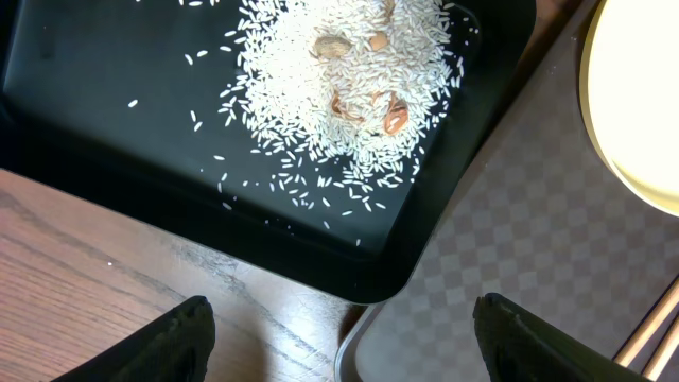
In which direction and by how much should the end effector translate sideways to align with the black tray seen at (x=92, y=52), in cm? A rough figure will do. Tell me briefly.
For the black tray: 14 centimeters to the left.
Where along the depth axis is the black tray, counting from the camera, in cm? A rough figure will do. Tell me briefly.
Close to 20 centimeters.
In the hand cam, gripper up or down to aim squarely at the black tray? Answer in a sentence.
Go up to aim at the black tray.
